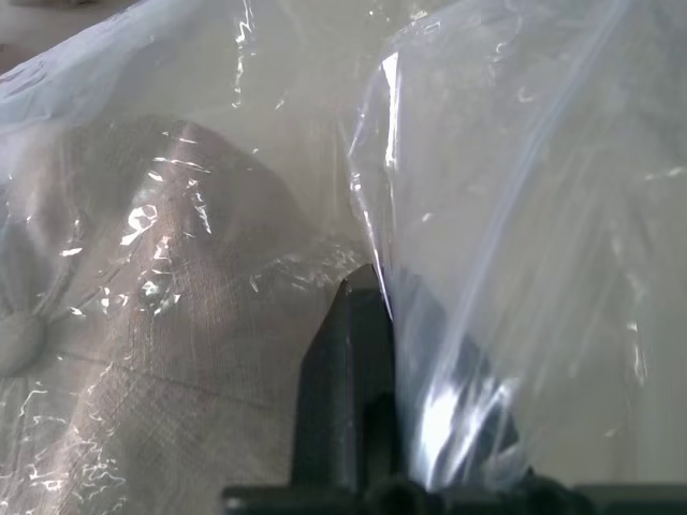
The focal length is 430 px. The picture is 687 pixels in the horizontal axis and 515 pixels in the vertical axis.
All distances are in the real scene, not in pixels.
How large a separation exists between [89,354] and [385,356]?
7.1cm

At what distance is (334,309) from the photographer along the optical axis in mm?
76

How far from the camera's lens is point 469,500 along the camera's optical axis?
1.91 inches

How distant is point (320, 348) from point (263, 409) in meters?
0.023

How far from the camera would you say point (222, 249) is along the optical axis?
101mm

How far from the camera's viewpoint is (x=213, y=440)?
8.2cm

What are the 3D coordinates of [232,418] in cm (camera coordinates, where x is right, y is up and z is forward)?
(-2.2, -3.2, 8.3)

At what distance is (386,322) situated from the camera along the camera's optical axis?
72mm

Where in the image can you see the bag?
(506, 193)

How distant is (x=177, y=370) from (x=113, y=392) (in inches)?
0.59

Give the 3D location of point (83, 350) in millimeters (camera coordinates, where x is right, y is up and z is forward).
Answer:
(-61, -21, 97)

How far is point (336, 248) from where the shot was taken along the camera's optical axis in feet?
0.350

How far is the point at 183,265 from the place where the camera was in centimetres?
9.8

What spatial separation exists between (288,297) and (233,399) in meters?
0.025

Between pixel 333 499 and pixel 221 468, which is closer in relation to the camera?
pixel 333 499

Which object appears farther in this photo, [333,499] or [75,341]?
[75,341]

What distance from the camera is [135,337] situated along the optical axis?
92 millimetres
